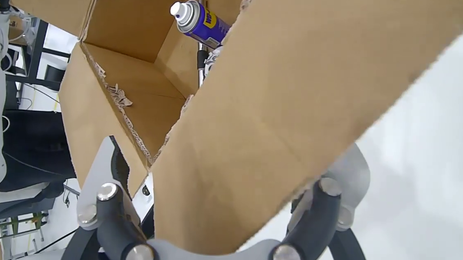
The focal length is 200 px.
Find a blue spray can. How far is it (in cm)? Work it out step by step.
Location: (202, 19)
Edge pixels: (190, 36), (205, 7)
Span in the image = √((205 − 190)² + (36 − 7)²) = 33 px
True span ≈ 4.3 cm
Distance = focal length × true span ÷ span in the image = 200 × 4.3 ÷ 33 = 26.1 cm
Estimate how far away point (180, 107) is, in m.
0.36
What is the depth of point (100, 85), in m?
0.28
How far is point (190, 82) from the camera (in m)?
0.40
